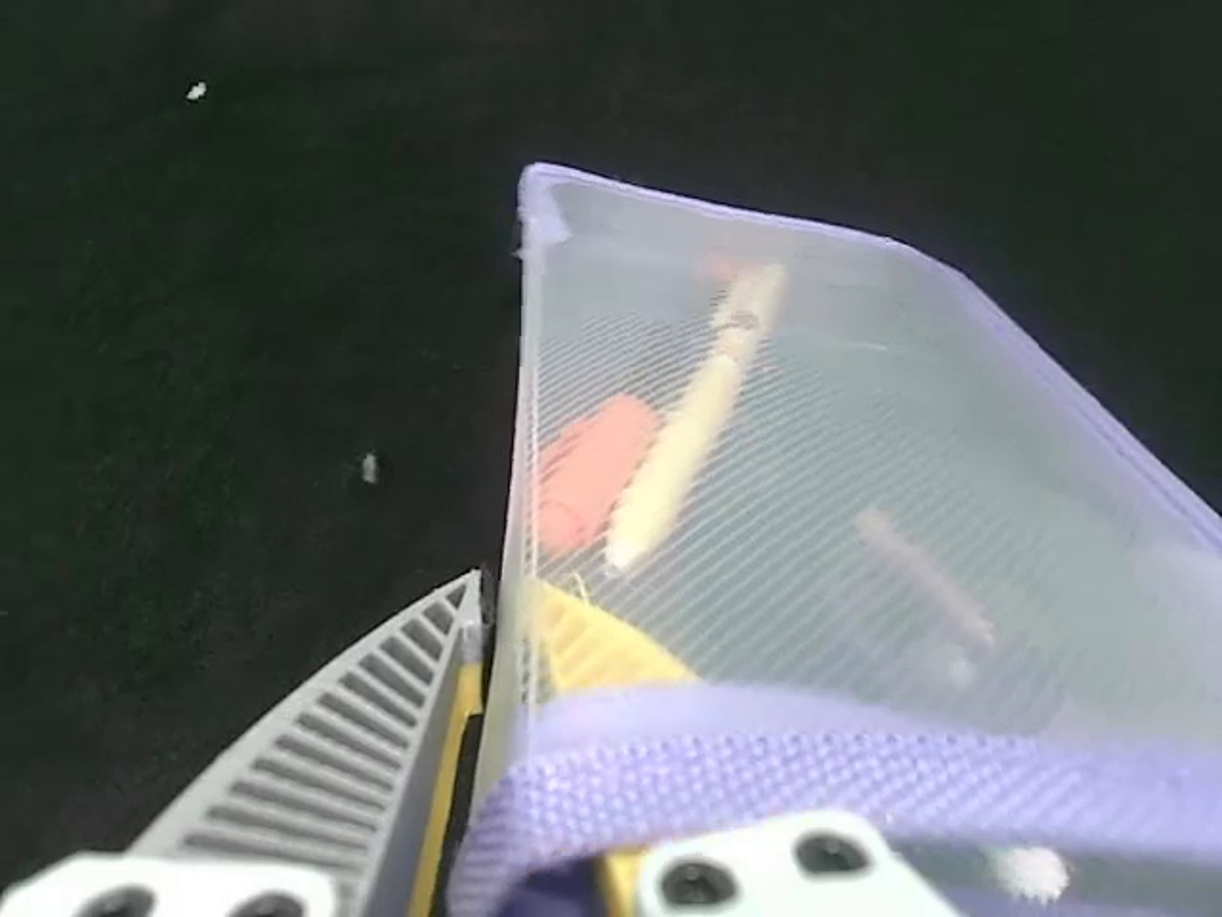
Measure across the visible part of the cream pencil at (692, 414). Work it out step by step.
True span ≈ 1.4 cm
Opposite edges: (674, 405), (722, 430)
Span in pixels = sqrt((722 - 674)^2 + (430 - 405)^2) = 54 px
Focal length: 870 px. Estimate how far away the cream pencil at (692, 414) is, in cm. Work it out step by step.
Depth = focal length * true span / span in pixels = 870 * 1.4 / 54 = 22.6 cm
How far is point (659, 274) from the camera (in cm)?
26.1
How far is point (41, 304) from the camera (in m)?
0.230
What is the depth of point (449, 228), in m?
0.248
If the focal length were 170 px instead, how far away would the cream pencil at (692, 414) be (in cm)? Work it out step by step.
Depth = focal length * true span / span in pixels = 170 * 1.4 / 54 = 4.4 cm
